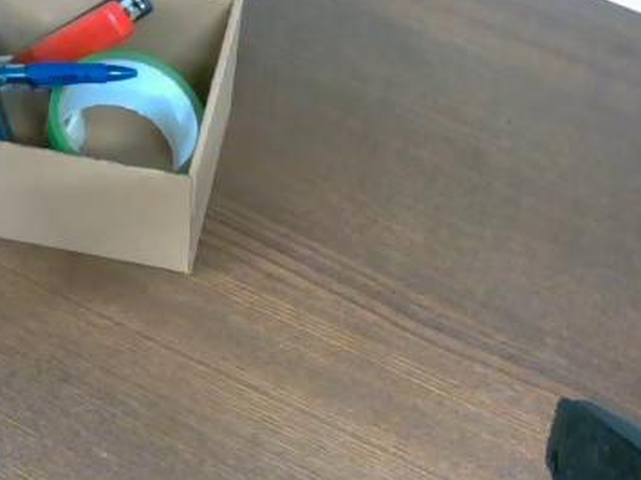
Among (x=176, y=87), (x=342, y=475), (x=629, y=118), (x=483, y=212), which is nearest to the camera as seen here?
(x=342, y=475)

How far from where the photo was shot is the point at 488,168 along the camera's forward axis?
1.464 ft

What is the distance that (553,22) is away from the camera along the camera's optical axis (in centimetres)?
55.3

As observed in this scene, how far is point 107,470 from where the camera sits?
0.293 m

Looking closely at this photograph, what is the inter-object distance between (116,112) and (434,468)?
0.975 feet

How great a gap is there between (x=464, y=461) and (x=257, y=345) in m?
0.132

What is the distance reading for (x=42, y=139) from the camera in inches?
14.71

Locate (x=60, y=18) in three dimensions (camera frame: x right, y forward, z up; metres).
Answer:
(-0.165, 0.353, 0.140)

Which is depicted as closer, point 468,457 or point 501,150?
point 468,457

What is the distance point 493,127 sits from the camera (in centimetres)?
46.9

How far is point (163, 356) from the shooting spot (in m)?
0.327

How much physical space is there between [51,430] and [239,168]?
0.198m

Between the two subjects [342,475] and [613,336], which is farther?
[613,336]

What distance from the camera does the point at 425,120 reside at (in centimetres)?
45.8

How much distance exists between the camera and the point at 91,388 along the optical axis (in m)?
0.310

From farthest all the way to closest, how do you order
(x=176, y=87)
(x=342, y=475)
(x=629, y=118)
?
1. (x=629, y=118)
2. (x=176, y=87)
3. (x=342, y=475)

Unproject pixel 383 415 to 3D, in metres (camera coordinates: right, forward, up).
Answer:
(0.035, 0.339, -0.099)

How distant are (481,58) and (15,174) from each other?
15.32 inches

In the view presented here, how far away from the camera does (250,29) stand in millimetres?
467

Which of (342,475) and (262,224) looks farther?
(262,224)

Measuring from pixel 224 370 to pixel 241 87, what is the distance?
215mm

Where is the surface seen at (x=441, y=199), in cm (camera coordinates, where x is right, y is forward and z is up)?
(8.5, 42.3, 2.9)

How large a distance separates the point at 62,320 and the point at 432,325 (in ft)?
0.724
